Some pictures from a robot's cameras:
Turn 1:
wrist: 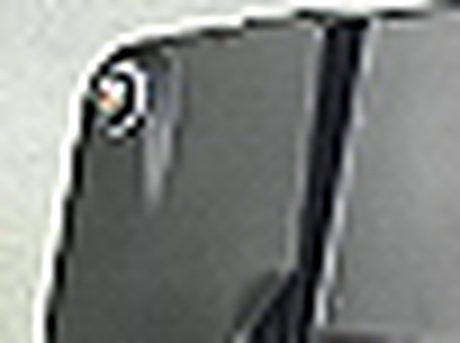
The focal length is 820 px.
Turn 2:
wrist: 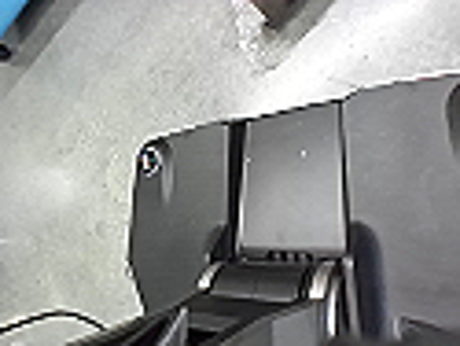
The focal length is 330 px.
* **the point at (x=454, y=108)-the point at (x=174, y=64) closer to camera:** the point at (x=454, y=108)
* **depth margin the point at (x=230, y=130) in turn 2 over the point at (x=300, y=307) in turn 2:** 25.1 centimeters
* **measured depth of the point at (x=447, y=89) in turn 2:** 40.2 centimeters
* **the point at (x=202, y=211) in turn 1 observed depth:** 59.2 centimeters
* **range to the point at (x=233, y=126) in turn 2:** 59.2 centimeters
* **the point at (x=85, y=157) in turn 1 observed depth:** 67.6 centimeters
